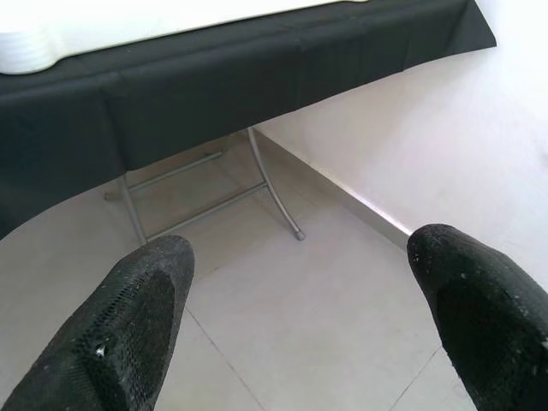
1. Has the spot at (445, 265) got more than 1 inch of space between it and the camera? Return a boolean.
true
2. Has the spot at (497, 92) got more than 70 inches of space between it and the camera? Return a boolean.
false
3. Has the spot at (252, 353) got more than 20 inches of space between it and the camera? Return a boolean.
true
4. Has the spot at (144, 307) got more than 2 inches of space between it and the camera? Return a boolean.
true
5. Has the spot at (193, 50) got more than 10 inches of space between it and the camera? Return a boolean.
true
